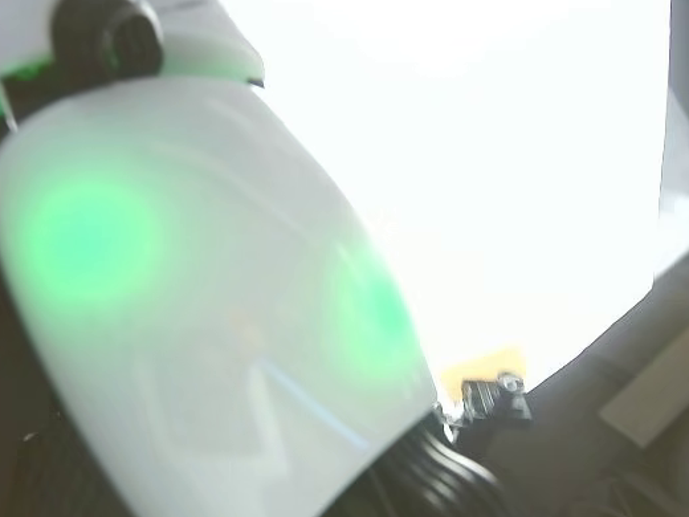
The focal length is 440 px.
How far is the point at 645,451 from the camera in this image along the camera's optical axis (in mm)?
1698

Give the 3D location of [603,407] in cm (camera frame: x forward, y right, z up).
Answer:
(174.2, 106.3, -60.8)

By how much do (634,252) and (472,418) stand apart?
443mm

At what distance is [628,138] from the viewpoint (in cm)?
50.8

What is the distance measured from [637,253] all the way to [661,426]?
1.473 meters

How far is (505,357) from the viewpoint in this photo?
0.322 m

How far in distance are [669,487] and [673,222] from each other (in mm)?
1626

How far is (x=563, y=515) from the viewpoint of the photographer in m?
1.709

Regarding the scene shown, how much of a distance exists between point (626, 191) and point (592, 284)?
124 millimetres

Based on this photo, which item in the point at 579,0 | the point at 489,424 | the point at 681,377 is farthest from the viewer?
the point at 681,377

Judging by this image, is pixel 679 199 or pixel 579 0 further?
pixel 679 199

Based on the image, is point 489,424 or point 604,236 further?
point 604,236

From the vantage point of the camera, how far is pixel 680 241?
619 millimetres

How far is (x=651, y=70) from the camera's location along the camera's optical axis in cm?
48.0

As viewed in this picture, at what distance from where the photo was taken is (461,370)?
33.1cm

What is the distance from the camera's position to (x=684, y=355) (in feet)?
5.607

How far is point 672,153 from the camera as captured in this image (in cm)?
55.9

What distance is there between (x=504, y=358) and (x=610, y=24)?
13.28 inches

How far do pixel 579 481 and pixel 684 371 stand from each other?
1.976 ft

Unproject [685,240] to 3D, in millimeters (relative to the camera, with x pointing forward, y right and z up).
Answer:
(617, 476, 25)

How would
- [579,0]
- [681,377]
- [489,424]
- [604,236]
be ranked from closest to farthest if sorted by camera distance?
1. [489,424]
2. [579,0]
3. [604,236]
4. [681,377]

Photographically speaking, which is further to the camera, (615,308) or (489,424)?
(615,308)

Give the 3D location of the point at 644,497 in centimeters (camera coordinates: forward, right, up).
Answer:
(164.3, 120.2, -94.9)
